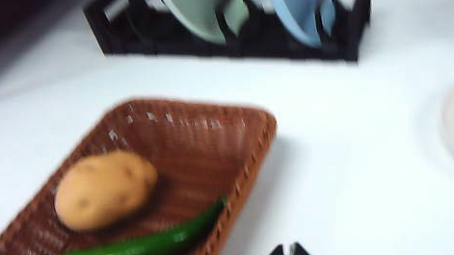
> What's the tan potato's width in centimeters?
about 6.2cm
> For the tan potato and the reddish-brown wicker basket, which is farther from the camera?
the reddish-brown wicker basket
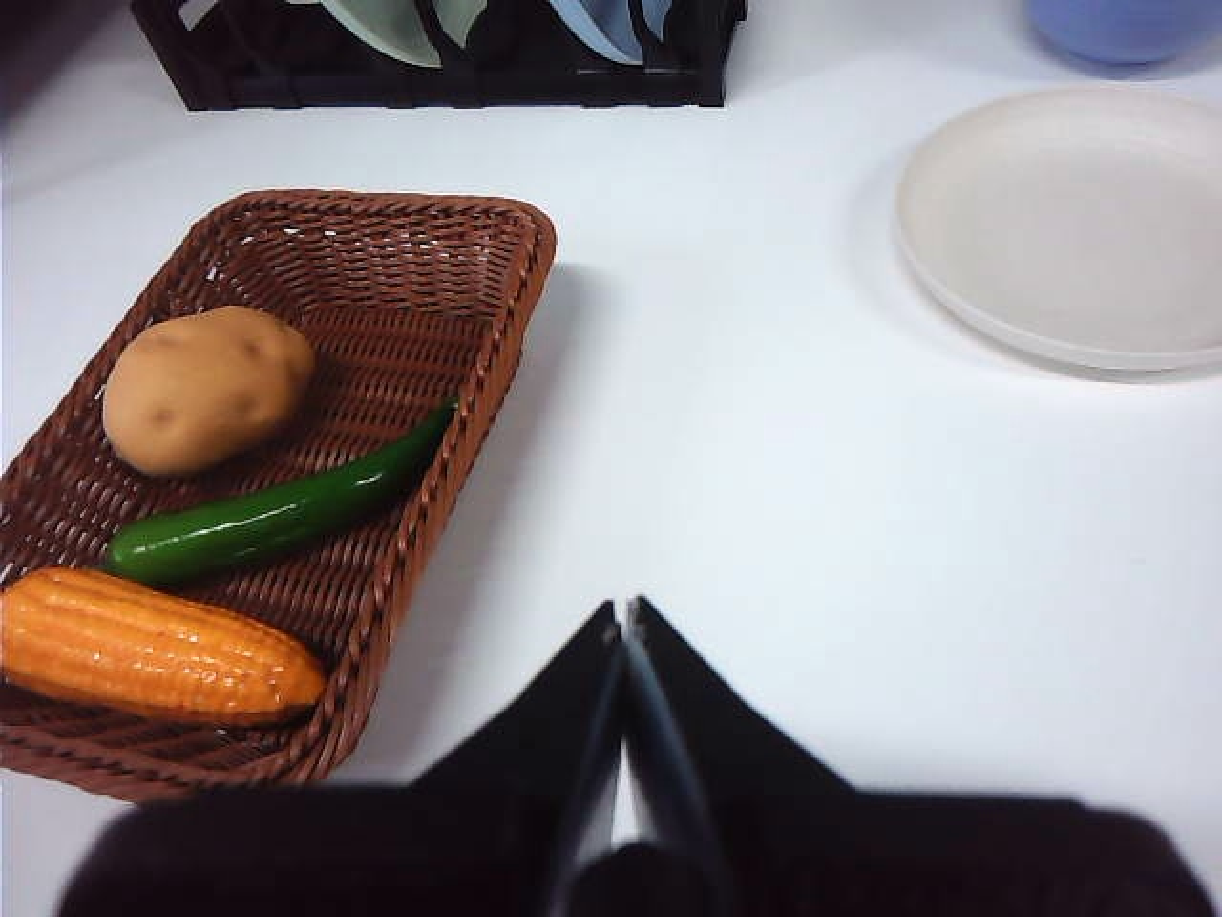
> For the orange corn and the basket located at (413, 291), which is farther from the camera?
the basket
